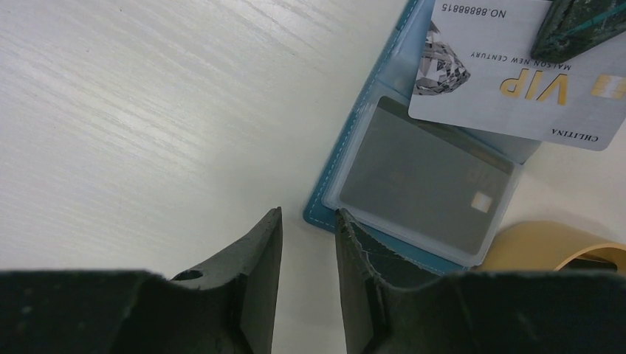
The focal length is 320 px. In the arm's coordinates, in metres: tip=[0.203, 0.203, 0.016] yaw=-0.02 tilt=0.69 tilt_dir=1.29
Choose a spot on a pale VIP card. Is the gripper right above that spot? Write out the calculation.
Pale VIP card: pixel (489, 90)
Where the gripper would land: (304, 208)
Gap right in the image ~ 0.080 m
Gap up in the image ~ 0.057 m
Image right, in the arm's axes = (cos(yaw), sin(yaw)) = (cos(-0.02), sin(-0.02)) = (1.000, -0.020)
Image up, in the arm's axes = (-sin(yaw), cos(yaw)) = (0.020, 1.000)
Move = gap right * image right + gap up * image up = 0.080 * (1.000, -0.020) + 0.057 * (0.020, 1.000) = (0.081, 0.055) m
Goal = tip + move = (0.203, 0.203) + (0.081, 0.055) = (0.284, 0.258) m
Length of the move = sqrt(0.081**2 + 0.055**2) = 0.098 m
Lined up (within 0.02 m)? 0.098 >= 0.02, so no
